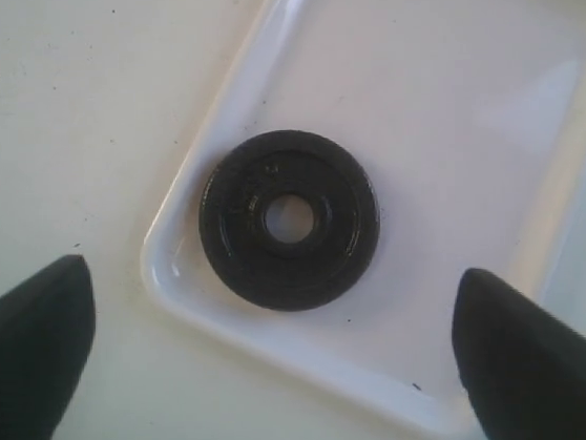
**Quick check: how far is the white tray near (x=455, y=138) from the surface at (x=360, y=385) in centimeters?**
14.0 centimetres

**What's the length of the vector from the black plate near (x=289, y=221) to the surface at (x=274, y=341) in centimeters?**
6.1 centimetres

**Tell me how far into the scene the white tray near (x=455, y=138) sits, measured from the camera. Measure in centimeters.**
28.4 centimetres

